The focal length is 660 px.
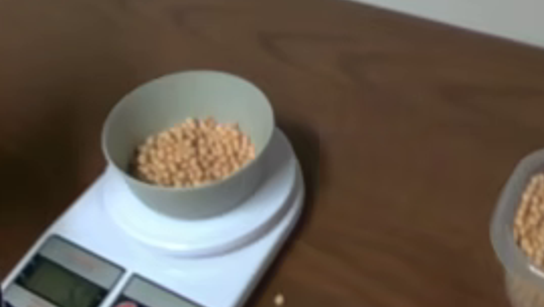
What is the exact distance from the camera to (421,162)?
0.540 meters

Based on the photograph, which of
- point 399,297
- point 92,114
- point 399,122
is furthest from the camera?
point 92,114

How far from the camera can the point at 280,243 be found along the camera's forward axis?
473 millimetres

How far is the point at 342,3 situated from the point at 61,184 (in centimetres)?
35.3

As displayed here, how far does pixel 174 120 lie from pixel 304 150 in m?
0.113

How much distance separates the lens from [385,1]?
0.697 metres

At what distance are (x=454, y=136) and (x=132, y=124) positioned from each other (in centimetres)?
26.7

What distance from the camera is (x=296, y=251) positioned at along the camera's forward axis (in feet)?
1.602

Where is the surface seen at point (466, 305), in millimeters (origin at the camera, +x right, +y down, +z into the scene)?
(130, 101, 447)

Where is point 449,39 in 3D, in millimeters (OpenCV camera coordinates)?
(182, -117, 653)

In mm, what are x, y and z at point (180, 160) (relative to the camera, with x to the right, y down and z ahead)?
(-64, 4, 480)

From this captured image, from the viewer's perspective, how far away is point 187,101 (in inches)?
20.15

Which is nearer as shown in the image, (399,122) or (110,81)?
(399,122)

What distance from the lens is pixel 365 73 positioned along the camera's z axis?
62.5 centimetres

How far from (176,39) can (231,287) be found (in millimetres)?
324

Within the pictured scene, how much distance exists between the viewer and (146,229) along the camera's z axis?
1.533ft

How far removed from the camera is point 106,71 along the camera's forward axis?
25.77 inches

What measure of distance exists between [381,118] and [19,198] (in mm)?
307

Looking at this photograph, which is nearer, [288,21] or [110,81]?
[110,81]

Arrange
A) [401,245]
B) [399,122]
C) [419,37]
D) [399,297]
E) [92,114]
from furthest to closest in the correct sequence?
1. [419,37]
2. [92,114]
3. [399,122]
4. [401,245]
5. [399,297]

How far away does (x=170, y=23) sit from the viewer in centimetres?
70.5

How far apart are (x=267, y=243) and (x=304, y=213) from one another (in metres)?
0.056

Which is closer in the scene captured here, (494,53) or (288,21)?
(494,53)
